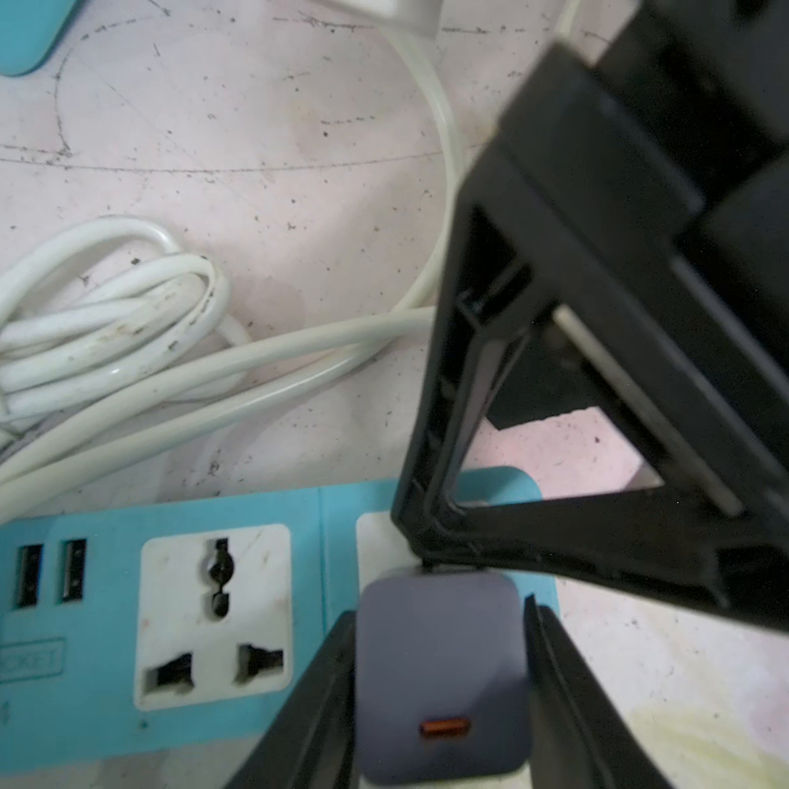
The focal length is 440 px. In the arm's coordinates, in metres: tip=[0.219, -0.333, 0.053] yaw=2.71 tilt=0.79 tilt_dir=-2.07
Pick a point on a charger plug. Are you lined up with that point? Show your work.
Charger plug: pixel (443, 676)
Going straight down, the gripper lands at: (447, 634)
Gap right in the image ≈ -0.002 m
Gap up in the image ≈ -0.001 m
Image right, in the arm's axes = (cos(yaw), sin(yaw)) = (cos(2.71), sin(2.71)) = (-0.908, 0.418)
Image up, in the arm's axes = (-sin(yaw), cos(yaw)) = (-0.418, -0.908)
Move = gap right × image right + gap up × image up = -0.002 × (-0.908, 0.418) + (-0.001) × (-0.418, -0.908) = (0.002, 0.000) m
Target = tip + move = (0.219, -0.333) + (0.002, 0.000) = (0.221, -0.333) m
Distance to move = √(0.002² + 0.000²) = 0.002 m
Lined up (within 0.02 m)? 0.002 < 0.02, so yes
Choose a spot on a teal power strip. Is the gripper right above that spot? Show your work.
Teal power strip: pixel (96, 697)
Going straight down, the gripper lands at: (447, 634)
Gap right in the image ≈ -0.075 m
Gap up in the image ≈ -0.011 m
Image right, in the arm's axes = (cos(yaw), sin(yaw)) = (cos(2.71), sin(2.71)) = (-0.908, 0.418)
Image up, in the arm's axes = (-sin(yaw), cos(yaw)) = (-0.418, -0.908)
Move = gap right × image right + gap up × image up = -0.075 × (-0.908, 0.418) + (-0.011) × (-0.418, -0.908) = (0.073, -0.021) m
Target = tip + move = (0.219, -0.333) + (0.073, -0.021) = (0.292, -0.354) m
Distance to move = √(0.073² + (-0.021)²) = 0.076 m
Lined up (within 0.02 m)? 0.076 ≥ 0.02, so no
